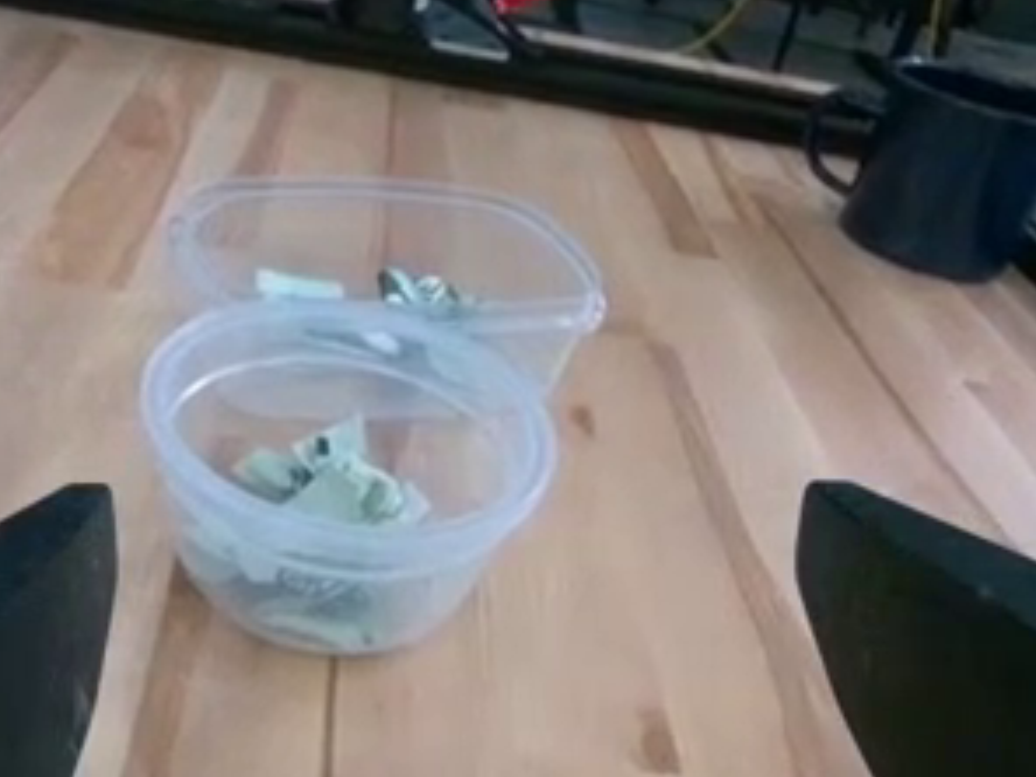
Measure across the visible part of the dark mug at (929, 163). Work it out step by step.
Physical span ≈ 11.1 cm
Edge pixels: (883, 257), (974, 75)
Apparent span = sqrt((974 - 883)^2 + (257 - 75)^2) = 203 px
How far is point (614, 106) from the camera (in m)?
0.724
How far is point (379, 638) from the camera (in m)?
0.290
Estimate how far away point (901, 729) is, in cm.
9.1
